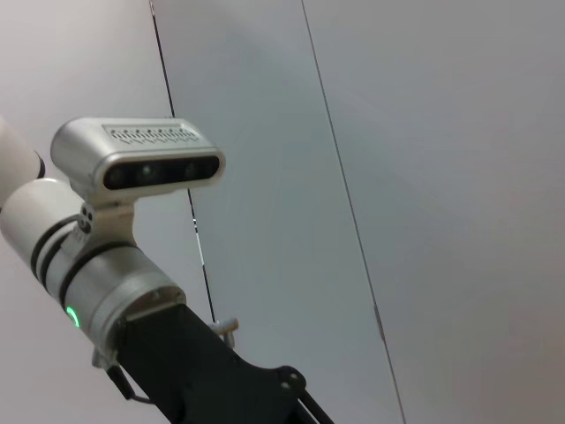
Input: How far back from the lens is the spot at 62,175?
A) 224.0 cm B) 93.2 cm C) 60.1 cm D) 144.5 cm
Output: B
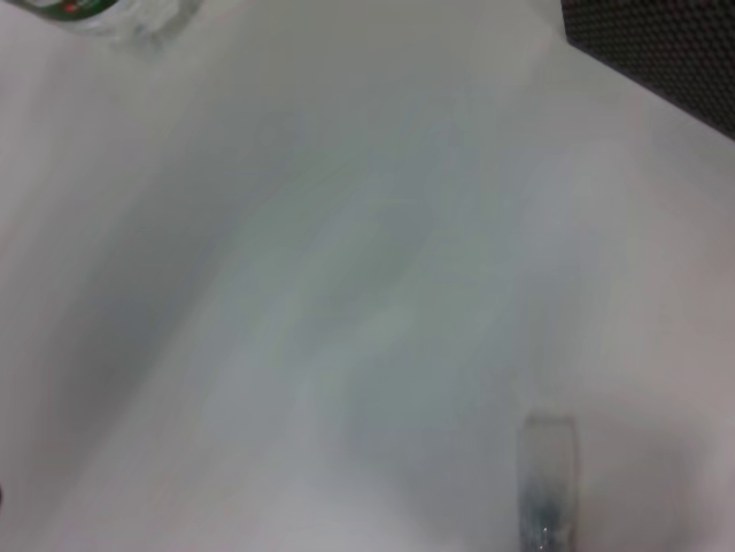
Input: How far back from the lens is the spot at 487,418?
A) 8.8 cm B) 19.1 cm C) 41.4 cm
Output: B
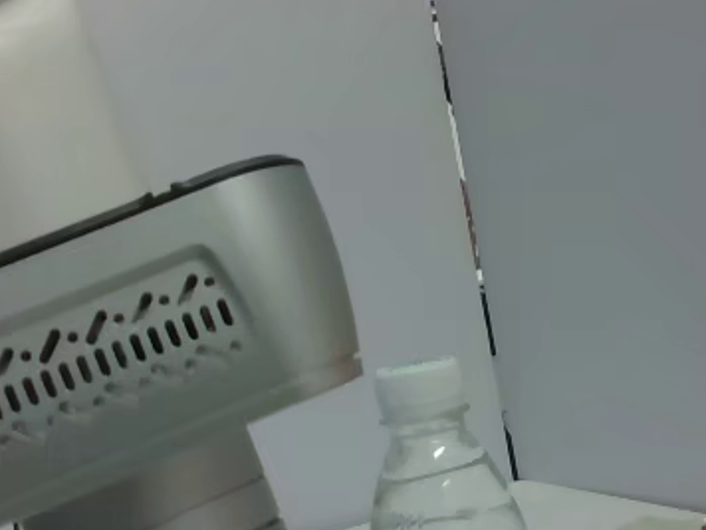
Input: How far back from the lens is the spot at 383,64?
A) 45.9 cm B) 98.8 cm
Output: B
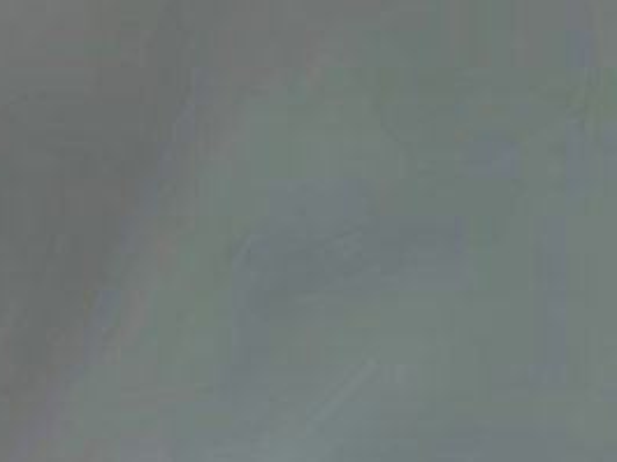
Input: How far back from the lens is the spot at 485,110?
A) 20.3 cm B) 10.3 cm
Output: A
